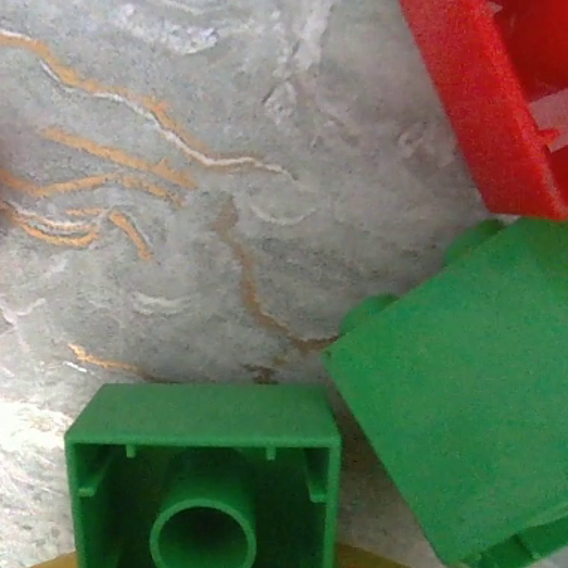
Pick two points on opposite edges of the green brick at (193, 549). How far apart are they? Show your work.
Real span ≈ 3.2 cm
Endpoints: (78, 549), (333, 549)
Apparent span = 333 - 78 = 255 px
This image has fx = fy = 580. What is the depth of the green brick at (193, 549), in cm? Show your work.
Depth = focal length · real span / apparent span = 580 · 3.2 / 255 = 7.3 cm
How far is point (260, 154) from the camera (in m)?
0.079
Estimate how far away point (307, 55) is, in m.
0.075
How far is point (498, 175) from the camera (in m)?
0.064
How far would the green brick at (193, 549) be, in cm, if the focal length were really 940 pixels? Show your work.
Depth = focal length · real span / apparent span = 940 · 3.2 / 255 = 11.8 cm
